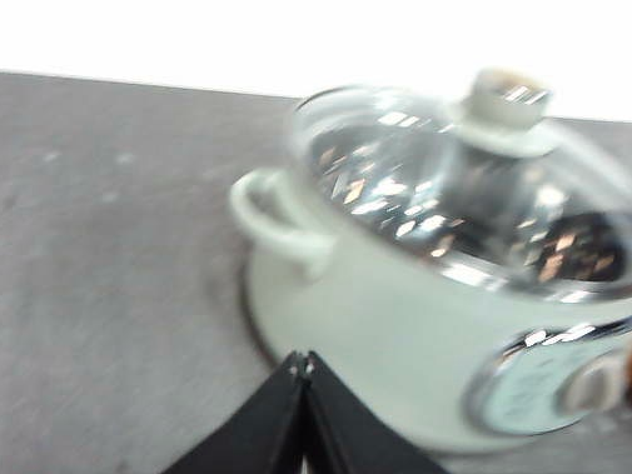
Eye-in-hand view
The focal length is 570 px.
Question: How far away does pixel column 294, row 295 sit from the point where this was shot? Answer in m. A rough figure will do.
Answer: 0.31

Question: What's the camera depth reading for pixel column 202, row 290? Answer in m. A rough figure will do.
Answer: 0.42

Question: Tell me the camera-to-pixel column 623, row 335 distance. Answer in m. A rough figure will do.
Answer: 0.28

